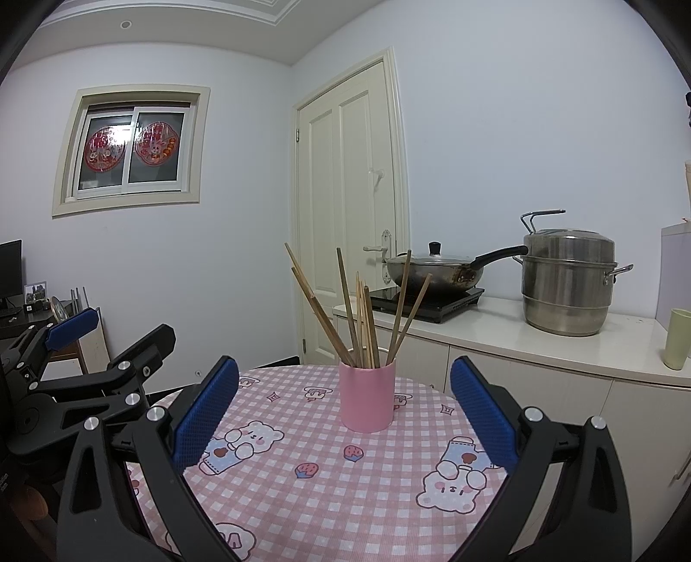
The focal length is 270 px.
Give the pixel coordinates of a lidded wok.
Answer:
(432, 268)

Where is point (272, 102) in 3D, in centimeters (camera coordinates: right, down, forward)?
(-53.8, -135.8, 163.7)

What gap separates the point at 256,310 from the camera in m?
1.759

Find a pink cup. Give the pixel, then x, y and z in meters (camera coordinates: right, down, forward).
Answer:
[367, 400], at (0.032, 0.157, 0.332)

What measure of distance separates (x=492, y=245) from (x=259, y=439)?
3.104 ft

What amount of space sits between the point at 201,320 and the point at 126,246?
0.676 meters

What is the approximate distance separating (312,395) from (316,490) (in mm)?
220

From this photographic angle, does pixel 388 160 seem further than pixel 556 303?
Yes

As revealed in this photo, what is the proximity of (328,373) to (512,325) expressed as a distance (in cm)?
45.9

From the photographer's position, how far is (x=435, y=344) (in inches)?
22.22

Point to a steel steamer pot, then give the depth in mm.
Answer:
(568,281), 427 mm

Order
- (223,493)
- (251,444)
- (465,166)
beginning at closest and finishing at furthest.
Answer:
(223,493), (251,444), (465,166)

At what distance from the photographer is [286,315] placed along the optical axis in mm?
1917

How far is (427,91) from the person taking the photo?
0.945 m

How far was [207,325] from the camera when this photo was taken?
5.055ft

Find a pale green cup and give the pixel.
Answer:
(678,340)

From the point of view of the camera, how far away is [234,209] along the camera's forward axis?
1.590 meters

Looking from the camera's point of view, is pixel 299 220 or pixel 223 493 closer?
pixel 223 493

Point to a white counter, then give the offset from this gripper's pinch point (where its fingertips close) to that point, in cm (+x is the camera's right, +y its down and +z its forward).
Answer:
[540, 342], offset (41.3, 8.8, 31.1)

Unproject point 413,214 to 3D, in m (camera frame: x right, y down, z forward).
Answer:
(0.311, -0.302, 1.129)

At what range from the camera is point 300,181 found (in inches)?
68.24

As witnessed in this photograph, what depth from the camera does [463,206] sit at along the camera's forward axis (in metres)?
0.945

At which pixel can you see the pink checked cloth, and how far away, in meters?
(311,489), 0.234 meters
